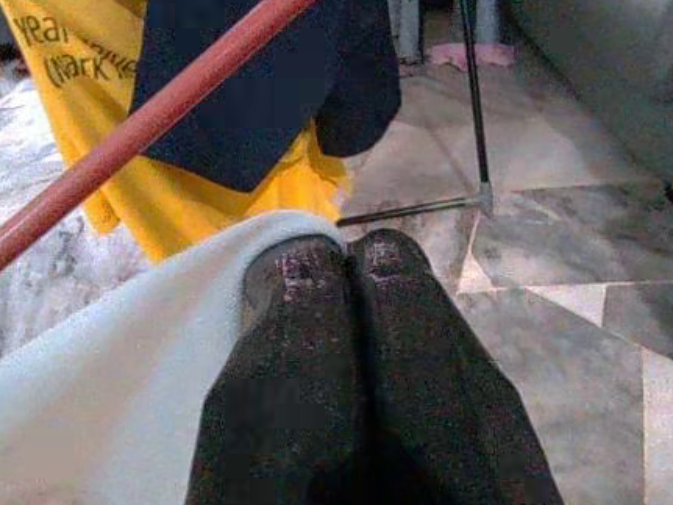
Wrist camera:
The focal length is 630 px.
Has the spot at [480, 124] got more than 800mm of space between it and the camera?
yes
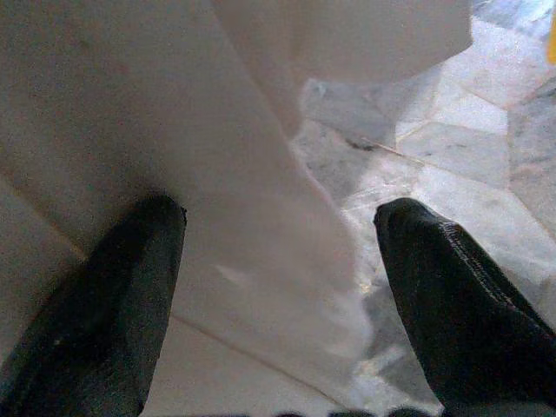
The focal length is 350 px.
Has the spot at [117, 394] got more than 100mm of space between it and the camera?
no
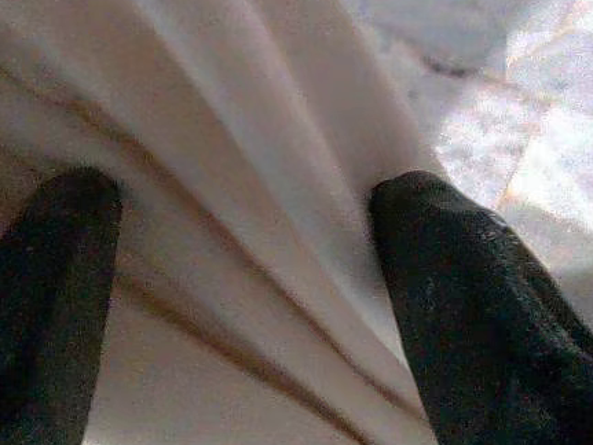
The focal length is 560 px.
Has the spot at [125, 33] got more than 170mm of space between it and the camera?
no
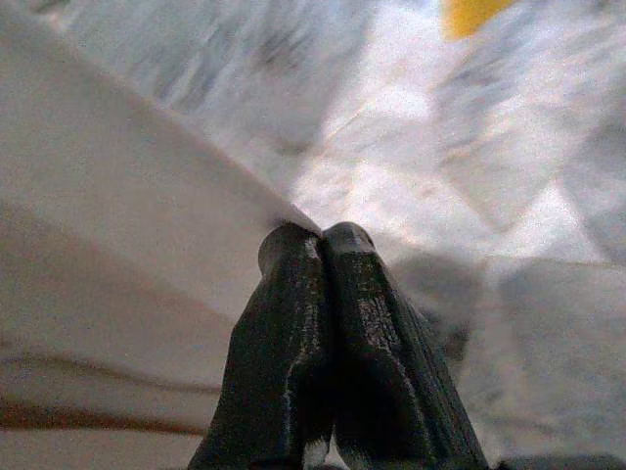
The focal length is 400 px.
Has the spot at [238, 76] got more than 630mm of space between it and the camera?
yes
